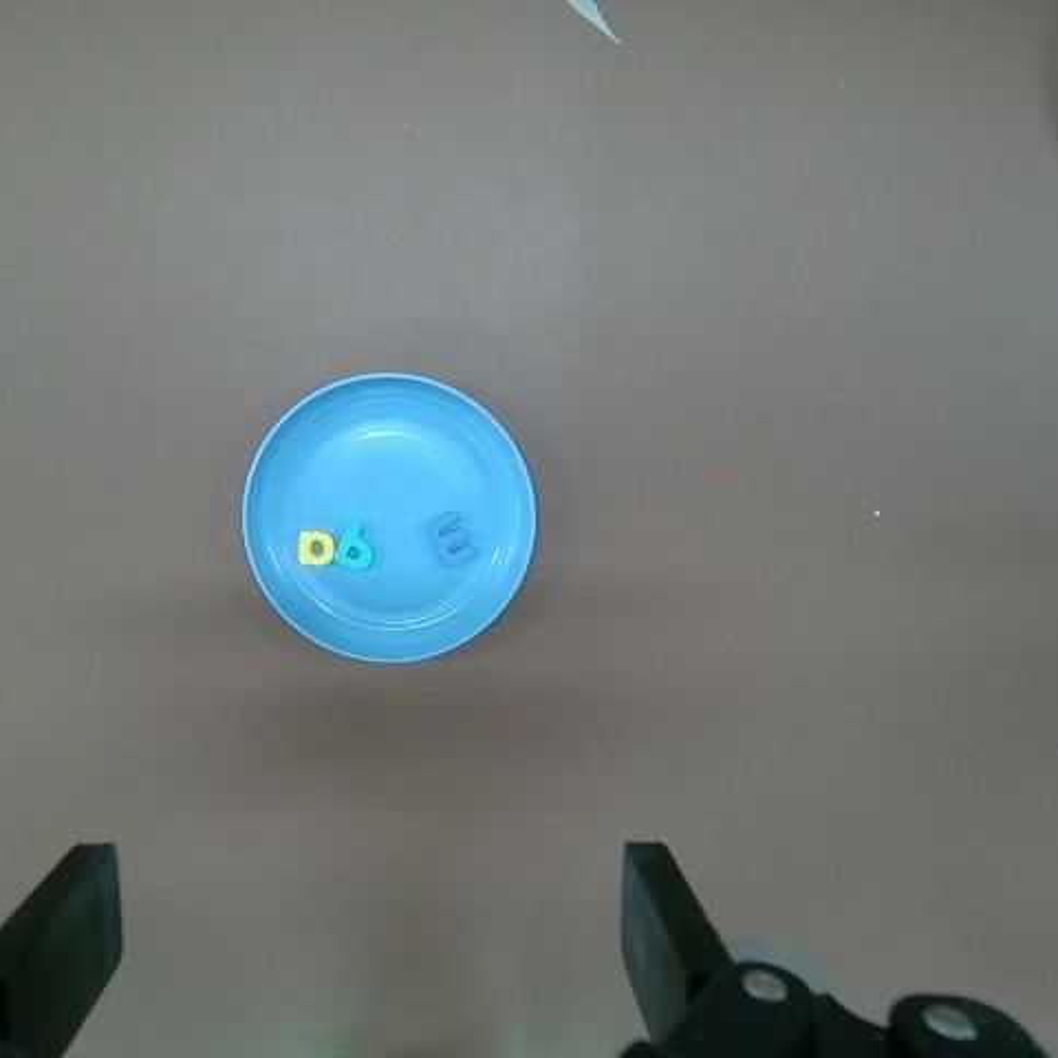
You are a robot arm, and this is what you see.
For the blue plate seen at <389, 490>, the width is eight inches.
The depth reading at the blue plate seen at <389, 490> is twenty-three inches.
